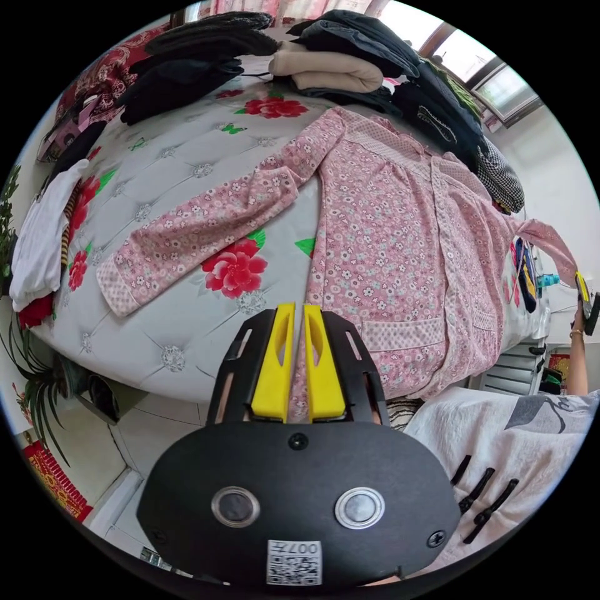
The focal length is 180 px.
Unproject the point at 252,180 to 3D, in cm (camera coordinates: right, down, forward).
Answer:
(-6.3, -15.2, 17.5)

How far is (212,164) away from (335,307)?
27.2cm

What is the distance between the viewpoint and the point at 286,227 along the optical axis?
198 millimetres

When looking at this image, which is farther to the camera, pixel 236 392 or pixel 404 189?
pixel 404 189

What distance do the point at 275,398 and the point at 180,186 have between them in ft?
0.93

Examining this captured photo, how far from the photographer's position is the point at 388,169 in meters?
0.23

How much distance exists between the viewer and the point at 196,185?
0.592 ft

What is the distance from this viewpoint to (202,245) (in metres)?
0.17

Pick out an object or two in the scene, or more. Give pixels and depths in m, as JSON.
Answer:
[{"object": "quilted rose-print mattress", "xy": [182, 180], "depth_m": 0.176}]

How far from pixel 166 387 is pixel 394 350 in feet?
0.92

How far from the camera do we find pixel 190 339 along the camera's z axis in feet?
0.54

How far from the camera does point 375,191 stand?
223mm

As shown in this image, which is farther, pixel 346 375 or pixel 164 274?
pixel 164 274

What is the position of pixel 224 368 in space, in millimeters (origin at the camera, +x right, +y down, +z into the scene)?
(-37, 29, 73)

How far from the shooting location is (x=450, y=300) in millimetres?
223

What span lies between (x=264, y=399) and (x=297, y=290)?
0.465ft

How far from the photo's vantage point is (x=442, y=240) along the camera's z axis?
0.23 m

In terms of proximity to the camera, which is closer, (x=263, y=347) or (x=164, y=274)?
(x=263, y=347)
